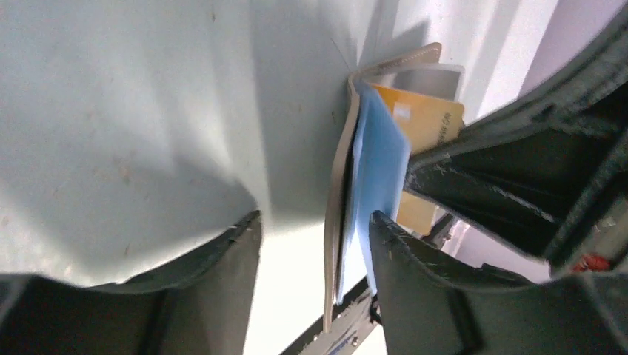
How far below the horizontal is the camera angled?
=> roughly 34 degrees
